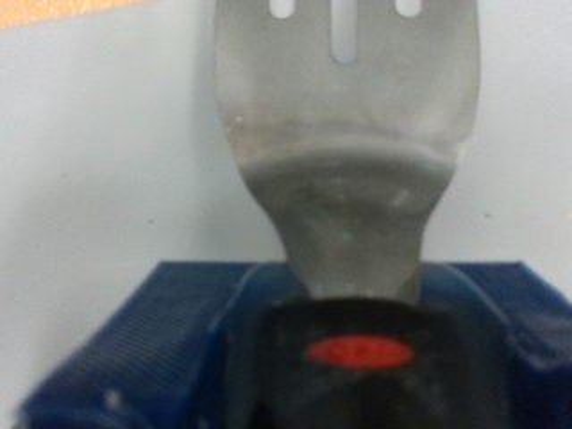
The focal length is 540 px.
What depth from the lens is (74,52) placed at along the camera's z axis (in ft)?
0.45

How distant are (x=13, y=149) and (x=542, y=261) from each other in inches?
4.97

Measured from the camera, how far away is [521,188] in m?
0.13

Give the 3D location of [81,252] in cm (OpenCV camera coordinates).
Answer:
(-4.9, 0.9, 12.7)

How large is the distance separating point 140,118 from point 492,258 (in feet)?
0.29

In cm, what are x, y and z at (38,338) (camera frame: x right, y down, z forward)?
(-5.8, 2.8, 12.4)

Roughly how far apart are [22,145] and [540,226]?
0.404 feet

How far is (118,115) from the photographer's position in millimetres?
133

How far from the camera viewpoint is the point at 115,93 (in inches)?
5.28

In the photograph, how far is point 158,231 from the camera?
12.7cm

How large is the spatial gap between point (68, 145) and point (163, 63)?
0.03 meters

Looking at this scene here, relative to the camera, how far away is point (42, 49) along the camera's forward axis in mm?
137

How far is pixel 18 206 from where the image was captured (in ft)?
0.43

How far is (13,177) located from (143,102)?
36 mm

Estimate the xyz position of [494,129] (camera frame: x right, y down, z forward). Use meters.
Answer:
(0.047, -0.020, 0.130)

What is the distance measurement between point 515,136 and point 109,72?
0.10 metres

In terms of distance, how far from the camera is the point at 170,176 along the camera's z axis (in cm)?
13.0

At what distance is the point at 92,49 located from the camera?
0.449 feet
